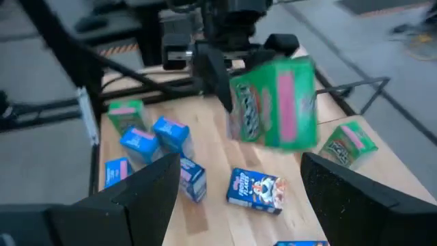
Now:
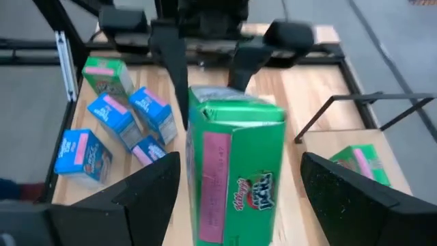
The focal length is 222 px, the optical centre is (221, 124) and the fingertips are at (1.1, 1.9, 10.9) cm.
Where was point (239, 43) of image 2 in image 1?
[250, 51]
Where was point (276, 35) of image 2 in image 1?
[274, 42]
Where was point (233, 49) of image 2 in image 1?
[247, 56]
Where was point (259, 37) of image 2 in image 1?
[262, 46]
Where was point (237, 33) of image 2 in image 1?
[249, 44]
